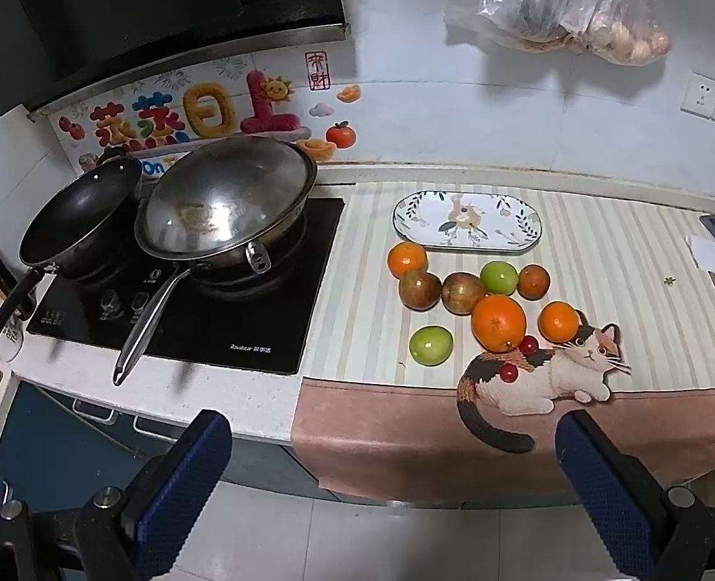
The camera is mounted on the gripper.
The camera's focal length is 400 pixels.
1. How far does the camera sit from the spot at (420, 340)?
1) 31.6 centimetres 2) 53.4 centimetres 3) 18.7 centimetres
2
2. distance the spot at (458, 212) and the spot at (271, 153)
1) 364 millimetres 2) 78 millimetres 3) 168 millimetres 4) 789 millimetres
1
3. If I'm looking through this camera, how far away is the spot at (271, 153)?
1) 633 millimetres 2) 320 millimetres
1
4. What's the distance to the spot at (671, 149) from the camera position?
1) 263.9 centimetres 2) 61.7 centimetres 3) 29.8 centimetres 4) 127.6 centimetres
2
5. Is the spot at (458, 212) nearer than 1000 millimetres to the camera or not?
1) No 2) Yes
2
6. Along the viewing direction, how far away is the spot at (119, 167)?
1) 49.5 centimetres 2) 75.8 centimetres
2
